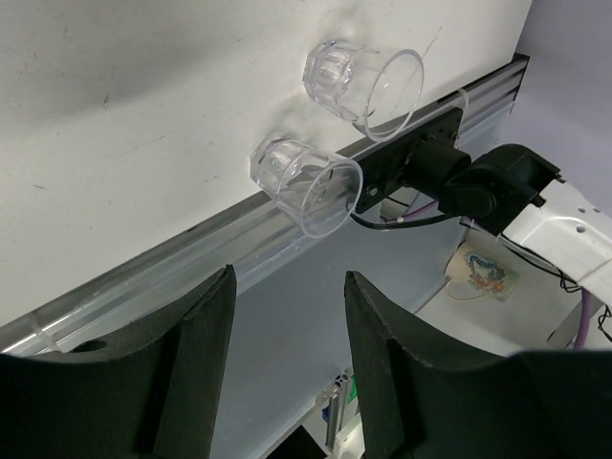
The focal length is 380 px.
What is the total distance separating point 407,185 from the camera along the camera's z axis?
45.9cm

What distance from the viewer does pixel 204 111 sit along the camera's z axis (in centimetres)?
24.5

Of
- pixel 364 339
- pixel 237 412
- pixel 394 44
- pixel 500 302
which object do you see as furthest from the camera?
pixel 500 302

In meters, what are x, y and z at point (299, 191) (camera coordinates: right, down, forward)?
(-0.003, -0.027, 0.255)

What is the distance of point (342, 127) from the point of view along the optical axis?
1.157ft

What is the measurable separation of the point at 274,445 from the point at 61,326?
55.8 cm

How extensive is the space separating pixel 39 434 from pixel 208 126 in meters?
0.231

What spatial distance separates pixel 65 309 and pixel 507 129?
0.692 meters

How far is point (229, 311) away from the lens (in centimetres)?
13.8

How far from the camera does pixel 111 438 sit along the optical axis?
0.199ft

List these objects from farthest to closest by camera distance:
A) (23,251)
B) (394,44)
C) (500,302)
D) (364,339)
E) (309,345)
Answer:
1. (500,302)
2. (309,345)
3. (394,44)
4. (23,251)
5. (364,339)

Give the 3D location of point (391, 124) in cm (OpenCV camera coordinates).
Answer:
(6.7, -8.3, 28.9)

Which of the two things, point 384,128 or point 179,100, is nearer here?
point 179,100

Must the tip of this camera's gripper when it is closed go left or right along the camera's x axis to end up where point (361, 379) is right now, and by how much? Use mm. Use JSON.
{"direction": "right", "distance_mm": 22}

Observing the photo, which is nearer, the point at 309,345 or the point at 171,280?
the point at 171,280

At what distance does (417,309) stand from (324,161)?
2.402ft

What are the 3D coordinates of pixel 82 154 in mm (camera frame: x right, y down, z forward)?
(-124, -43, 207)

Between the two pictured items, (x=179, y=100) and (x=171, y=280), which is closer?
(x=179, y=100)

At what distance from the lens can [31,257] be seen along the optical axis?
0.217 metres

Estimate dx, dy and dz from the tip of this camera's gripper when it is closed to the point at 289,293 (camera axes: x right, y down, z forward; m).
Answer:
(-0.012, 0.053, 0.287)

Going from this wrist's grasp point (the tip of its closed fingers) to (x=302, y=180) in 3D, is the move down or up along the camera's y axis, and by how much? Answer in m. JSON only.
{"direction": "up", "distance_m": 0.053}

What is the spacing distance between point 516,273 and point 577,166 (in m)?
0.303

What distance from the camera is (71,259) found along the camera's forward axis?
0.769ft

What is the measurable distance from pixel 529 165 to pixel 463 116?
15.8 cm

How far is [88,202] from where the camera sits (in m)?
0.223

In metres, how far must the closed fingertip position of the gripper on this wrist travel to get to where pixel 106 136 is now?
0.143

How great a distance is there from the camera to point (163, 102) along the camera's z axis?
22.3 cm
